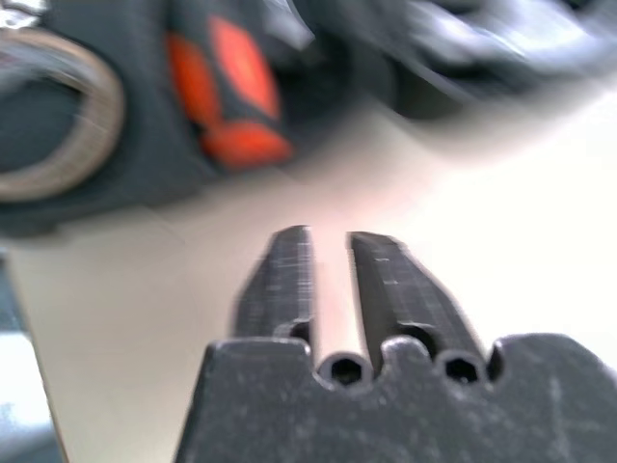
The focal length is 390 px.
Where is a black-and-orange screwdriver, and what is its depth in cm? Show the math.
Position in the image: (226, 84)
Endpoints: (179, 94), (269, 68)
Apparent span = √((269 - 179)² + (94 - 68)²) = 94 px
True span ≈ 3.0 cm
Distance from the camera = focal length · true span / apparent span = 390 · 3.0 / 94 = 12.4 cm
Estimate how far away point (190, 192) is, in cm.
13.3
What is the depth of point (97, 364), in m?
0.115
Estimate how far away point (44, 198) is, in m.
0.115
